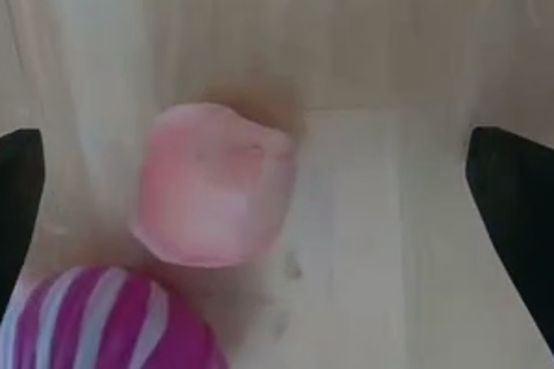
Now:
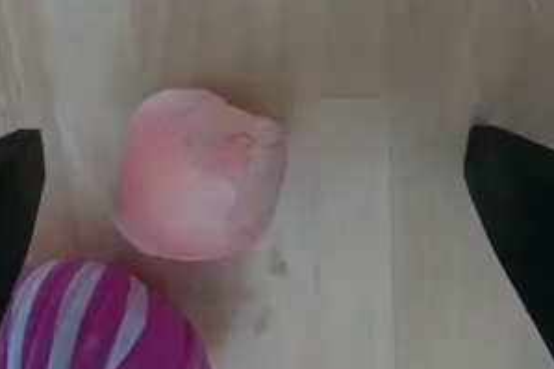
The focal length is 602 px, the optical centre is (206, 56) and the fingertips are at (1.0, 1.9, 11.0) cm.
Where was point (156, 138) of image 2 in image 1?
[173, 150]
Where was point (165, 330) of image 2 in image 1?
[185, 335]
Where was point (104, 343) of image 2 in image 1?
[126, 348]
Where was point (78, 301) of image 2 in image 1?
[102, 306]
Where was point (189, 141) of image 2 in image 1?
[204, 154]
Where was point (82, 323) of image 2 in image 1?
[105, 328]
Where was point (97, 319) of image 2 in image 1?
[119, 324]
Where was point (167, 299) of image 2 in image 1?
[188, 304]
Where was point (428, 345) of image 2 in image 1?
[438, 345]
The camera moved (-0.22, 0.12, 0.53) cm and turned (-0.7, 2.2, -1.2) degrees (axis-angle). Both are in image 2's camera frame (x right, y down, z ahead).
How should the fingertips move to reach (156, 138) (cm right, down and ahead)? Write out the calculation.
Match in image 1: (173, 150)
Lens distortion: small
Corrected for the turn = (173, 150) rotated by (0.7, -2.2, 1.2) degrees = (148, 142)
Disparity in x = 148 − 156 = -8 px, too small to triangulate
Depth by eye ≈ 10.5 cm
Right of the camera = (x − centre x) × depth ÷ focal length = (156 − 206) × 10.5 ÷ 602 = -0.9 cm
Down from the camera = (y − centre y) × depth ÷ focal length = (138 − 56) × 10.5 ÷ 602 = 1.4 cm
Offset = (right, down, depth) − fingertips = (-0.9, 1.4, 10.5) − (1.0, 1.9, 11.0) = (-1.9, -0.5, -0.5) cm
Is that point where the fingertips would close? yes
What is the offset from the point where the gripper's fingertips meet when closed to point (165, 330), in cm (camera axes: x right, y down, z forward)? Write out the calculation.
Match in image 1: (185, 335)
Lens distortion: small
Corrected for the turn = (185, 335) rotated by (0.7, -2.2, 1.2) degrees = (156, 326)
Disparity in x = 156 − 165 = -9 px, too small to triangulate
Depth by eye ≈ 11.4 cm
Right of the camera = (x − centre x) × depth ÷ focal length = (165 − 206) × 11.4 ÷ 602 = -0.8 cm
Down from the camera = (y − centre y) × depth ÷ focal length = (330 − 56) × 11.4 ÷ 602 = 5.2 cm
Offset = (right, down, depth) − fingertips = (-0.8, 5.2, 11.4) − (1.0, 1.9, 11.0) = (-1.8, 3.3, 0.4) cm
Is that point where the fingertips would close? no
